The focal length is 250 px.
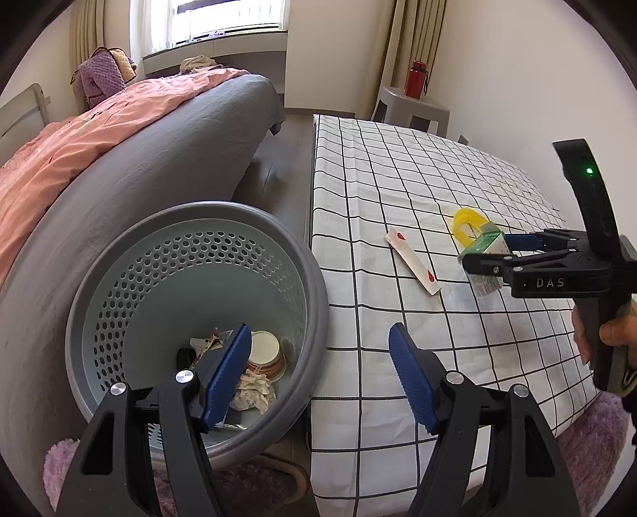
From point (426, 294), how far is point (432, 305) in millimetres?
13

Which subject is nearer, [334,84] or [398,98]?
[398,98]

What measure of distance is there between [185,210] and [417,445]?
1.051ft

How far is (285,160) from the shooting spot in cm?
125.7

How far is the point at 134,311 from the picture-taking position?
248mm

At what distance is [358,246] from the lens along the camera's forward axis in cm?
24.9

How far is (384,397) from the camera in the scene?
162 millimetres

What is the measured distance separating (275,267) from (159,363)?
0.236 metres

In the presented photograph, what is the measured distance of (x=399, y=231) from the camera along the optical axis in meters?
0.276

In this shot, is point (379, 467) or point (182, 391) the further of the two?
point (379, 467)

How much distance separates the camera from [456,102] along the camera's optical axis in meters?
1.021

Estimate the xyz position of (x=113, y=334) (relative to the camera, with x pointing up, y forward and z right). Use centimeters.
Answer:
(-7.4, 20.5, -24.2)

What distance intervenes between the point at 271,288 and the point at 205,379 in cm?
22.6

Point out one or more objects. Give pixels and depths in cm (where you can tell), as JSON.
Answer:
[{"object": "purple rug", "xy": [597, 434]}, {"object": "grey perforated basket", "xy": [199, 211], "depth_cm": 24.8}, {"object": "pink blanket", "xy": [100, 131]}, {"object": "red bottle", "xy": [416, 80], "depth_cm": 74.9}]

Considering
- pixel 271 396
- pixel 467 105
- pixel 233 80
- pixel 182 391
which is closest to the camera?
pixel 182 391

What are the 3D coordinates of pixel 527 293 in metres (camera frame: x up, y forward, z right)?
(-0.015, 0.119, 0.139)

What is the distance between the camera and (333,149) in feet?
1.210

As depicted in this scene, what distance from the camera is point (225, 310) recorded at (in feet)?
1.167
